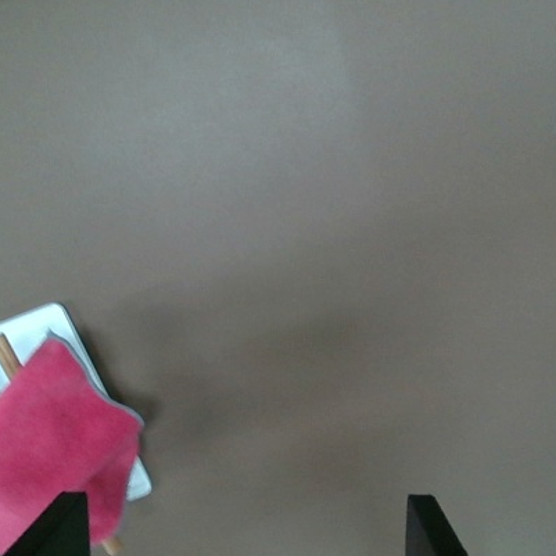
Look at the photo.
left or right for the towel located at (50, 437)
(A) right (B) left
B

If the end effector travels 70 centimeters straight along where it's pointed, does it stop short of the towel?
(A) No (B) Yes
A

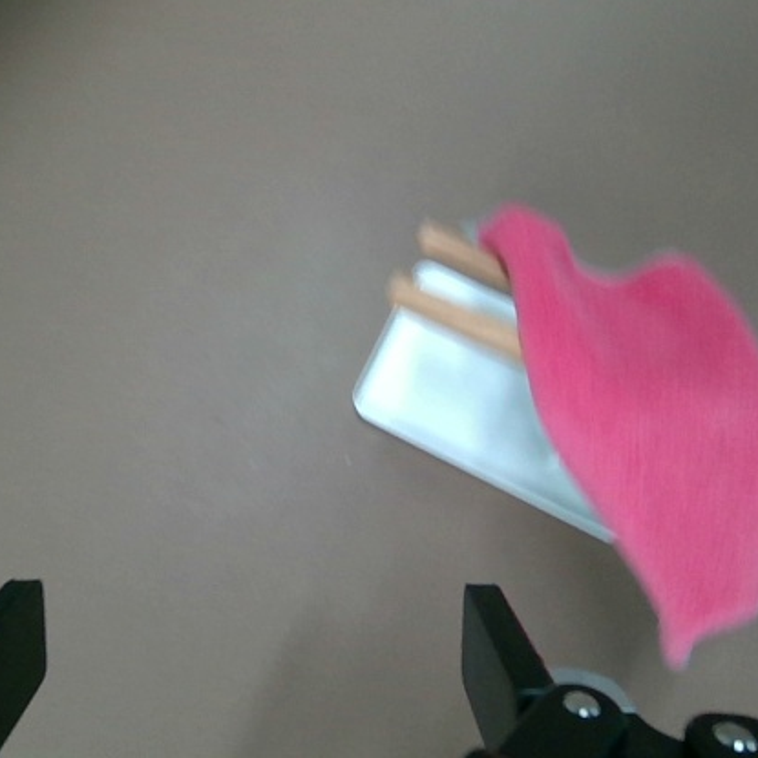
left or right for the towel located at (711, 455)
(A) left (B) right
B

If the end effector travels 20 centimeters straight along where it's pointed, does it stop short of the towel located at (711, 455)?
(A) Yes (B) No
B

